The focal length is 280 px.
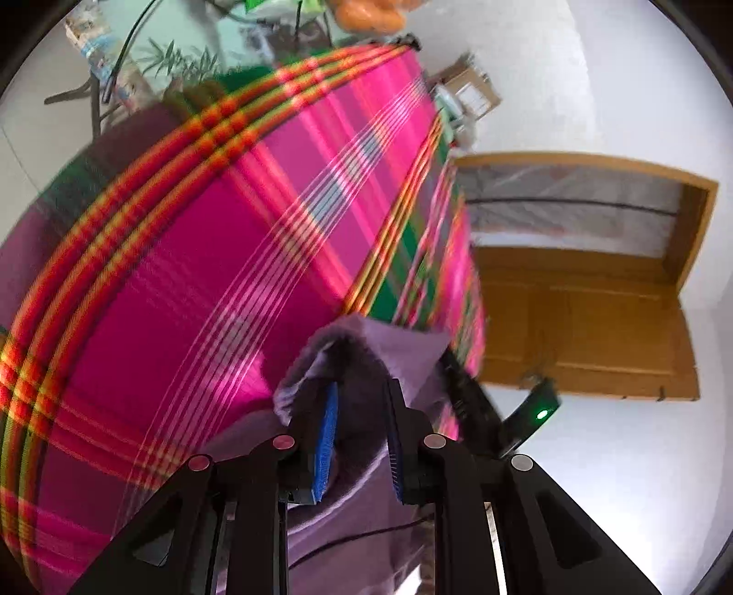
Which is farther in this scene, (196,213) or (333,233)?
(333,233)

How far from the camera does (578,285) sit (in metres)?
1.332

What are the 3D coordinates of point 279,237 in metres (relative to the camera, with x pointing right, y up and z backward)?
(-0.044, 0.039, -0.136)

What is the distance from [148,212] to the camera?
77 millimetres

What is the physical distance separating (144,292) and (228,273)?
40 mm

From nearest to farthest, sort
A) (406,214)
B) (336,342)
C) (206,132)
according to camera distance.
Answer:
(206,132) → (336,342) → (406,214)

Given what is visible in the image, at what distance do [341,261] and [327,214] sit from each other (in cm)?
3.3

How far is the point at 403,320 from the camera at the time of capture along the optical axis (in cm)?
26.8

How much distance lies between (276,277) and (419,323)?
0.196 m

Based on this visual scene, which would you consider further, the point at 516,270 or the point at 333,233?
the point at 516,270

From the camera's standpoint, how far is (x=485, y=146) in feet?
3.371

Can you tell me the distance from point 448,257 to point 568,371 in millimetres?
1159

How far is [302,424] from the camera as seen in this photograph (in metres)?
0.088

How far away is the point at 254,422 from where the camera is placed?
12.6 cm

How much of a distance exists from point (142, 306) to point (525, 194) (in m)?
1.821

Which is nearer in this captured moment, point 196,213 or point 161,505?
point 161,505

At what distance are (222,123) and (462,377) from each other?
30.2cm

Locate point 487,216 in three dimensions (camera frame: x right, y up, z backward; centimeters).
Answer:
(80.1, 64.9, -166.2)

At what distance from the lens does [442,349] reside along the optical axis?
0.310 m

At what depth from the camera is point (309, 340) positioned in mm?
154

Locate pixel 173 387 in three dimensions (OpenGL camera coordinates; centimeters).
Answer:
(-7.8, -3.0, -9.3)

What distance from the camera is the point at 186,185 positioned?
0.089 m

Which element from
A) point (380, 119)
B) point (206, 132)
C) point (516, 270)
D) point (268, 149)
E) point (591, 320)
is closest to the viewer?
point (206, 132)
